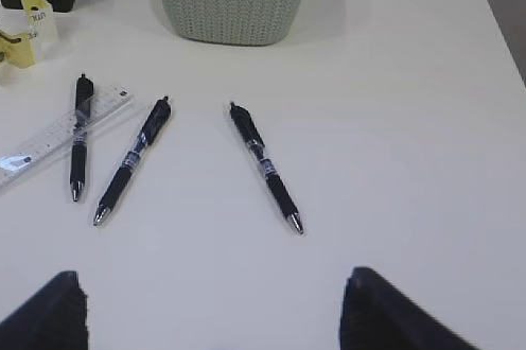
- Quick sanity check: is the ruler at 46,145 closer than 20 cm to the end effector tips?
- no
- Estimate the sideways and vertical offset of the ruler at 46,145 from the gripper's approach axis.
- 13.1 cm to the left / 8.4 cm down
